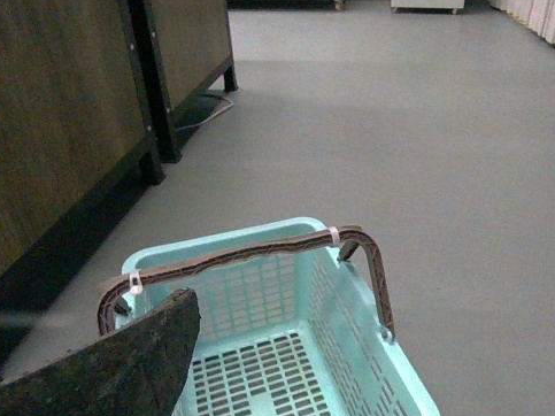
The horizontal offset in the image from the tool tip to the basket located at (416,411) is 6.6 cm to the right.
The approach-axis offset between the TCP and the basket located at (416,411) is 19.1 cm.
